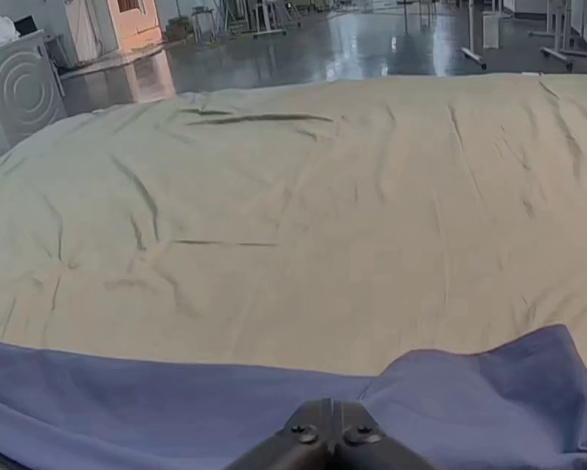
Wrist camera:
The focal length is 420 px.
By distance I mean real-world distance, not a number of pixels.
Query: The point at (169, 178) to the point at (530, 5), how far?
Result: 578.9 centimeters
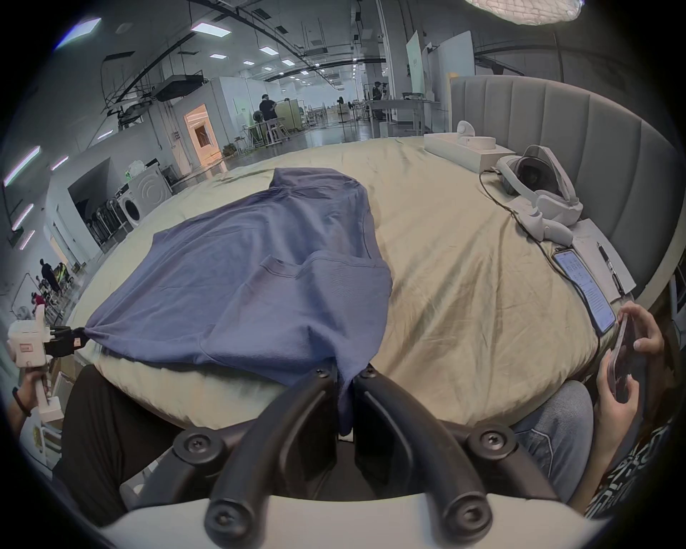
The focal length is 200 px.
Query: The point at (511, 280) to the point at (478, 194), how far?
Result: 26.6 centimeters
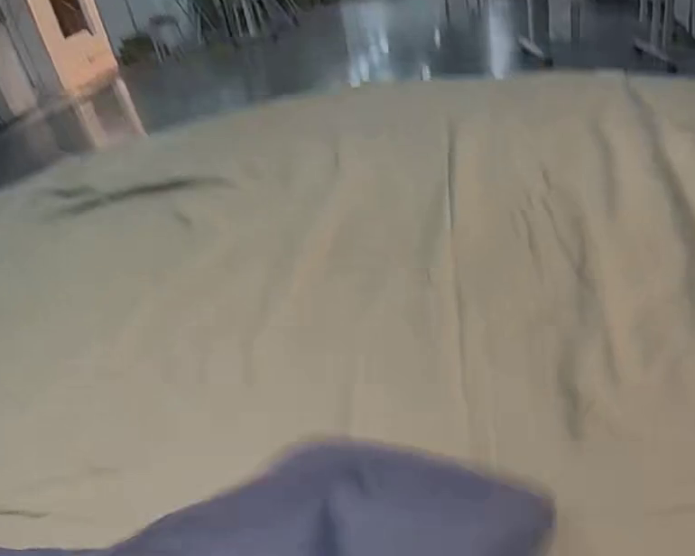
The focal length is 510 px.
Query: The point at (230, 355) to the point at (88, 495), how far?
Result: 13.4 centimeters
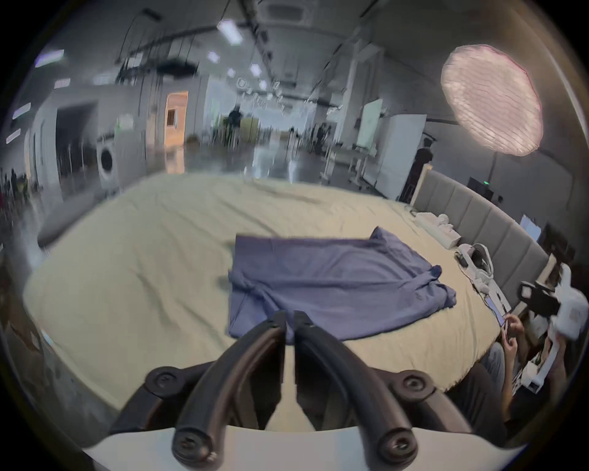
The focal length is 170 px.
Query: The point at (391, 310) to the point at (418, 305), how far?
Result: 10.7 centimeters
